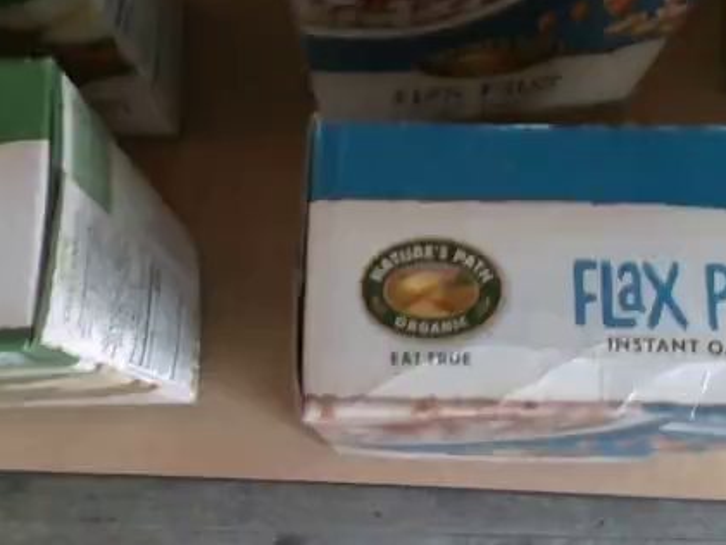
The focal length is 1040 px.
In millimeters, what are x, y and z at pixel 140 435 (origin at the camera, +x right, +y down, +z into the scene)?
(-89, 65, 416)

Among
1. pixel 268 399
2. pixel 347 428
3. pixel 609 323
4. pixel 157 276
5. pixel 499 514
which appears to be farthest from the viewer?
pixel 499 514

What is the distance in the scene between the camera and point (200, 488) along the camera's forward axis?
49.0cm

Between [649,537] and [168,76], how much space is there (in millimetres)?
296

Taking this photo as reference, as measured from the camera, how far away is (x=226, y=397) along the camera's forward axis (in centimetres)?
41.6

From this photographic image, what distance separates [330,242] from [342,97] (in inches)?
6.84

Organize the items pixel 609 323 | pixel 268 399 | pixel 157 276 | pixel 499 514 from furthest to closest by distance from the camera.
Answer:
pixel 499 514, pixel 268 399, pixel 157 276, pixel 609 323

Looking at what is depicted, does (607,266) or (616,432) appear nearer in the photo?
(607,266)

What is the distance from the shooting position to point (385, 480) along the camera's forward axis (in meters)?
0.413

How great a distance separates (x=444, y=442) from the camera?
0.301 metres

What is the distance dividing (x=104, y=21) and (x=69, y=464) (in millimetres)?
187

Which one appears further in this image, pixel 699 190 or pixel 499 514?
pixel 499 514

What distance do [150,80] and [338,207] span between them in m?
0.178

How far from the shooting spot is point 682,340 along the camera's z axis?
0.697 feet

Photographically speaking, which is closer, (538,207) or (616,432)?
(538,207)

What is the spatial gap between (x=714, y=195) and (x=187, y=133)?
0.867ft

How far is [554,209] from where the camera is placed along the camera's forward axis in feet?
0.720

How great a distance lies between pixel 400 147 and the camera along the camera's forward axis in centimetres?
22.5

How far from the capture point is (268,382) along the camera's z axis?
41.7cm

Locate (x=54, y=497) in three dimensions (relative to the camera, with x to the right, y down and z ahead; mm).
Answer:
(-146, 106, 491)

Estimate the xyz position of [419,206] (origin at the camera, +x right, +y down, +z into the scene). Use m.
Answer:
(0.012, -0.014, 0.221)

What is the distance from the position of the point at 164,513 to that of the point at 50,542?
55 millimetres

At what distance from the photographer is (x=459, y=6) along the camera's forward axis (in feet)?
1.009
